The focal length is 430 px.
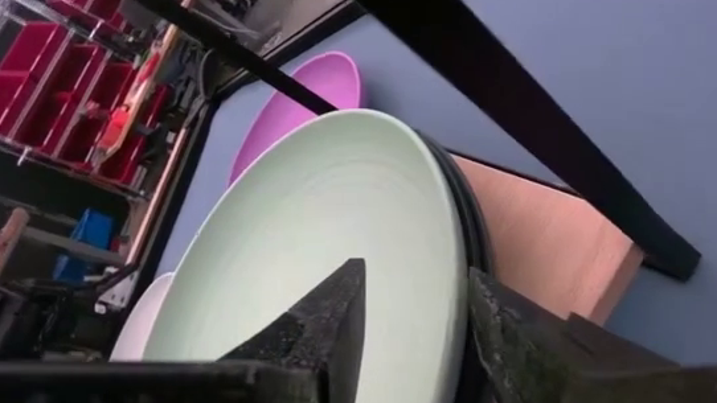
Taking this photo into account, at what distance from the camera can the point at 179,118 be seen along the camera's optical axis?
8.826ft

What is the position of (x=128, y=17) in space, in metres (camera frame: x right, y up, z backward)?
(-1.941, 1.557, -3.666)

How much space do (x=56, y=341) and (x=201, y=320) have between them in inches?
15.88

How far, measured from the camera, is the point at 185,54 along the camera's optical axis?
3654 mm

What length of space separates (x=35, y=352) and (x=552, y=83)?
0.60 m

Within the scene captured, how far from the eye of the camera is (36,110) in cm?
343.0

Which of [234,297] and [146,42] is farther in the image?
[146,42]

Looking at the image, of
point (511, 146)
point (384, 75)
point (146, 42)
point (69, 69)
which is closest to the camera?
point (511, 146)

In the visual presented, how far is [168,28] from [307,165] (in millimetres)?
3183

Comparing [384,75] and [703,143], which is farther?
[384,75]

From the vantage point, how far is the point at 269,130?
0.44 metres

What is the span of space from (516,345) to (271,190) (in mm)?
177

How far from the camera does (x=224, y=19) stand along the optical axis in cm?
346.5

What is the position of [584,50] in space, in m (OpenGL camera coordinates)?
(0.116, 0.078, -0.216)

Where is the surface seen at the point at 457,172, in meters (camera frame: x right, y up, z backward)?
(0.033, 0.010, -0.143)

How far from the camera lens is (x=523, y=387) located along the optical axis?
73 millimetres

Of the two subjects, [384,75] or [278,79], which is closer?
[278,79]

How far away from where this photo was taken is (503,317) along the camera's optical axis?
8.0cm

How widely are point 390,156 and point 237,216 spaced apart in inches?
4.16

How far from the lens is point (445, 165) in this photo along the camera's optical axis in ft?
0.47

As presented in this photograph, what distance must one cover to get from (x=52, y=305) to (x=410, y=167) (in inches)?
21.37

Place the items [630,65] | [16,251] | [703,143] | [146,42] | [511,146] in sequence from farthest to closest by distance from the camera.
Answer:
[146,42], [16,251], [511,146], [630,65], [703,143]

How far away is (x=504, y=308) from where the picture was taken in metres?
0.08
